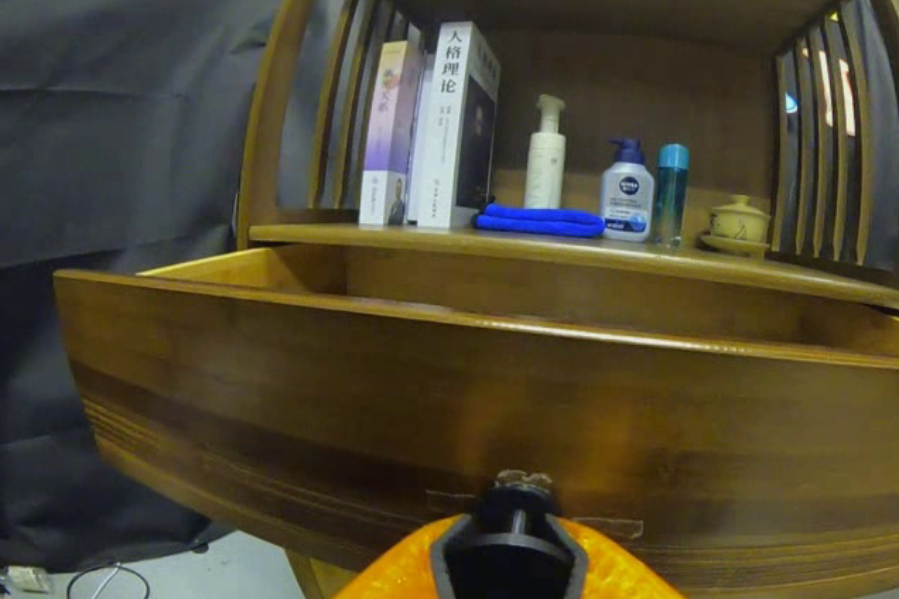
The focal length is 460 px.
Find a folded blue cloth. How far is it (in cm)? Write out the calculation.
Location: (537, 222)
Edge pixels: (475, 217), (604, 225)
Span in pixels = √((604 − 475)² + (225 − 217)²) = 129 px
True span ≈ 13.5 cm
Depth = focal length × true span / span in pixels = 460 × 13.5 / 129 = 48.1 cm
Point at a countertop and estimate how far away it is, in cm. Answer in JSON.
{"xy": [805, 277], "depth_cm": 27.2}
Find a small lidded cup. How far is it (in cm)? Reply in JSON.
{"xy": [741, 228], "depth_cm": 49.0}
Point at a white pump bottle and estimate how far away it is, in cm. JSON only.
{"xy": [547, 154], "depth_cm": 50.4}
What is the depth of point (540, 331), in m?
0.134
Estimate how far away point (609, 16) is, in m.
0.481
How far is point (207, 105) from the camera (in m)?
0.677
